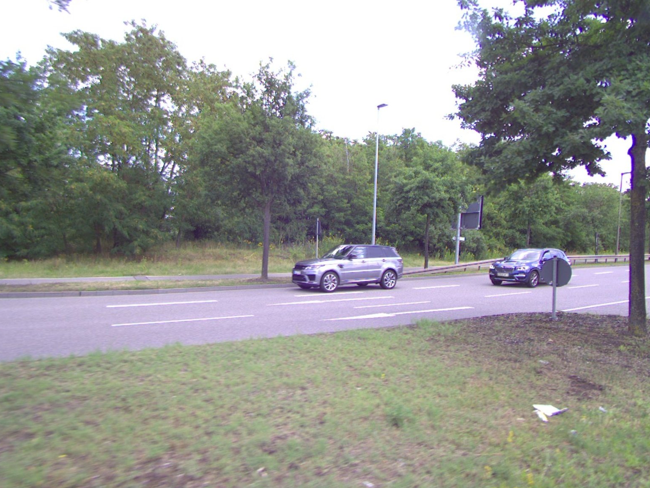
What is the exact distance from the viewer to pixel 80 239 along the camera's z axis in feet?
78.3

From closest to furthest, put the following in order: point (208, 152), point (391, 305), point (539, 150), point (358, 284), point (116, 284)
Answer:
1. point (539, 150)
2. point (391, 305)
3. point (116, 284)
4. point (208, 152)
5. point (358, 284)

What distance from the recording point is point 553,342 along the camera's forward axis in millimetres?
6883

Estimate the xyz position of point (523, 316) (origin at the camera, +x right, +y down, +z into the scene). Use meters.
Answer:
(4.15, 1.46, 8.95)

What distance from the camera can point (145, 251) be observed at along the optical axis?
2456cm

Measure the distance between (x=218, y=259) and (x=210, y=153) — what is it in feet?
31.5

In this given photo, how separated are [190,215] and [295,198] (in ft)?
55.1

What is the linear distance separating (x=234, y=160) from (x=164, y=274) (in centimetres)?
676

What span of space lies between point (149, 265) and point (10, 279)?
616 cm

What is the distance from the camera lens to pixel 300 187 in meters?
19.6

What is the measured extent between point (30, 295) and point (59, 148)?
4618mm

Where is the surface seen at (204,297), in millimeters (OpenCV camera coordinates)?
(-3854, 1657, 13132)

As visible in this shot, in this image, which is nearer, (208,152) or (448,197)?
(208,152)

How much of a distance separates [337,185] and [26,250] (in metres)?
20.6

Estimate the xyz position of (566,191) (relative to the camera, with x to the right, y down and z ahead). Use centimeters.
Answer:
(2525, -524, 4521)

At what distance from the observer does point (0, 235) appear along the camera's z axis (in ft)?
68.2

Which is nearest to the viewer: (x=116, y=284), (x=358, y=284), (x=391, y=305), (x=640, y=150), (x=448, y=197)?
(x=640, y=150)

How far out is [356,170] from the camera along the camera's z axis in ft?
115

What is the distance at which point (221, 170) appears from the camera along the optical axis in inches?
789

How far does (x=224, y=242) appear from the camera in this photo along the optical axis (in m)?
31.3

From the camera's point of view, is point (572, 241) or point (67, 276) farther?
point (572, 241)

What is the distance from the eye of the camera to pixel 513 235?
42.7 meters

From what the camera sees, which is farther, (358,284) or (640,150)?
(358,284)
